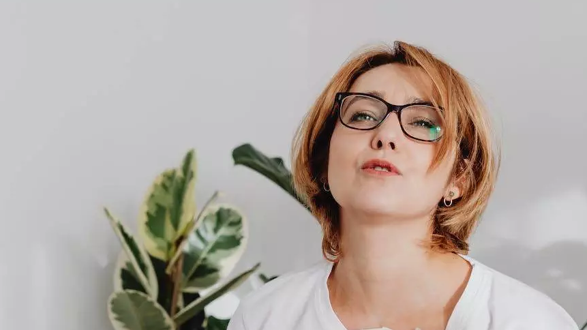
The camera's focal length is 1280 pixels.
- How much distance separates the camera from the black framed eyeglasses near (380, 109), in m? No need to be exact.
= 1.6
